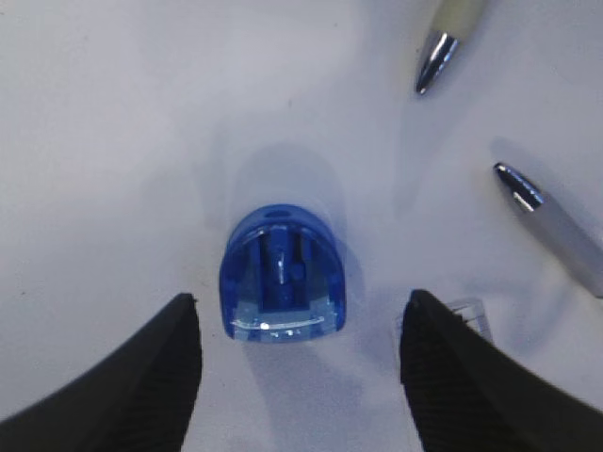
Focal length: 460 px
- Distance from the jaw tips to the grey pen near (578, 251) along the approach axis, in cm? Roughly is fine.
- 2 cm
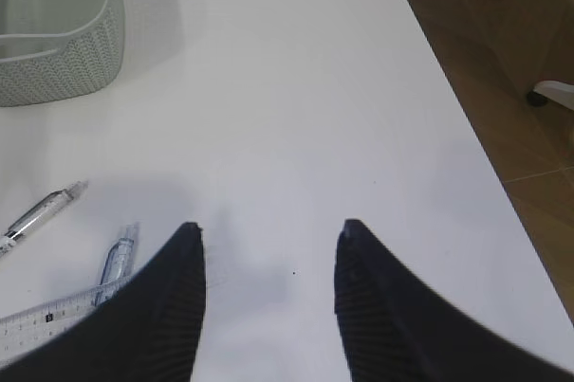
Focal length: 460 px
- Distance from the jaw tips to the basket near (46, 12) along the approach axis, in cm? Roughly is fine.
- 37 cm
